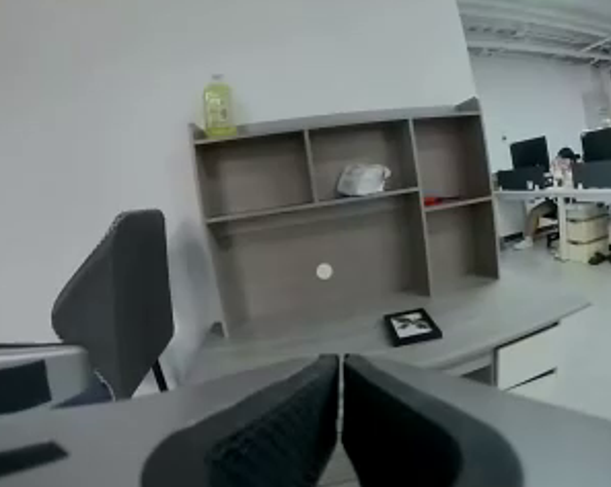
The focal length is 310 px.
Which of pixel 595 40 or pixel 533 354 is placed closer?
pixel 533 354

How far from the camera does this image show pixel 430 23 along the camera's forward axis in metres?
0.895

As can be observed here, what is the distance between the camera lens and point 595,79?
11.034 ft

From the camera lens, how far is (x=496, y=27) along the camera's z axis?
9.517 ft

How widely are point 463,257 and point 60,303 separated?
3.765 ft

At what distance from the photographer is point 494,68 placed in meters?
3.392

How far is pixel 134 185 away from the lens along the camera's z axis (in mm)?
918

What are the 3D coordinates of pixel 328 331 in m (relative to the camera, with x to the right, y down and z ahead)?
(0.057, 0.235, 0.815)

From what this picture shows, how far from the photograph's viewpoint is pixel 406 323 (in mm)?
756

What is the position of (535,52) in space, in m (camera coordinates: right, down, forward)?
(3.284, -2.707, 3.212)

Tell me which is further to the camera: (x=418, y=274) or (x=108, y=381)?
(x=418, y=274)

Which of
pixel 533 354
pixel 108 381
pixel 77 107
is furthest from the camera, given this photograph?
pixel 77 107

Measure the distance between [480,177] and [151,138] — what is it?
1.069 meters

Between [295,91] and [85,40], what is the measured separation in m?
0.770

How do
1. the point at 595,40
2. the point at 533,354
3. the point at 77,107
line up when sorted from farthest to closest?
1. the point at 595,40
2. the point at 77,107
3. the point at 533,354

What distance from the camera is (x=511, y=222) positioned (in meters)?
3.690

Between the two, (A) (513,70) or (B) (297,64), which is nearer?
(B) (297,64)

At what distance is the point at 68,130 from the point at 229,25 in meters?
0.636

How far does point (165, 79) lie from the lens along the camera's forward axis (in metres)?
0.874

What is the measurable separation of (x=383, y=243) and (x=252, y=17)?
874 mm

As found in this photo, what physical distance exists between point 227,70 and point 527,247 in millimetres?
4142

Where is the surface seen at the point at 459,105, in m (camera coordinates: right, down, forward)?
(0.516, -0.460, 0.897)

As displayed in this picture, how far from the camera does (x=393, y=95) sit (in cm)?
92.8
